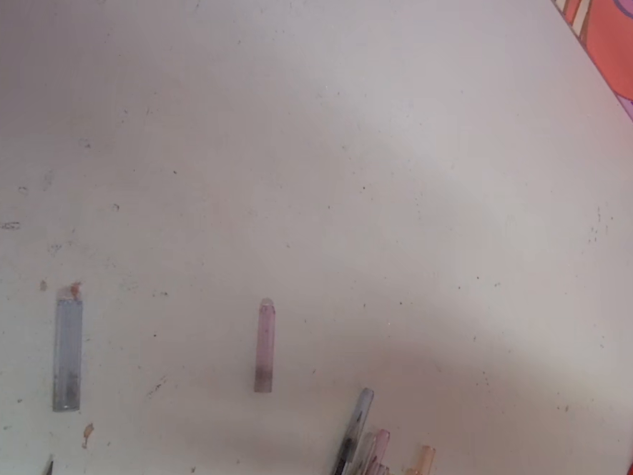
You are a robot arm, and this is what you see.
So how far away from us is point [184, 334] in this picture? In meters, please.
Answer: 0.259
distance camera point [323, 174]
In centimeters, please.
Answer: 32.2
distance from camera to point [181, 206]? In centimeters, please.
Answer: 26.6
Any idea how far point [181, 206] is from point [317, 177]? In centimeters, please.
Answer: 9.1
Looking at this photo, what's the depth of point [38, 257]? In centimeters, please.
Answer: 22.7
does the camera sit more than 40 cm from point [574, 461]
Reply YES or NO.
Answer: YES
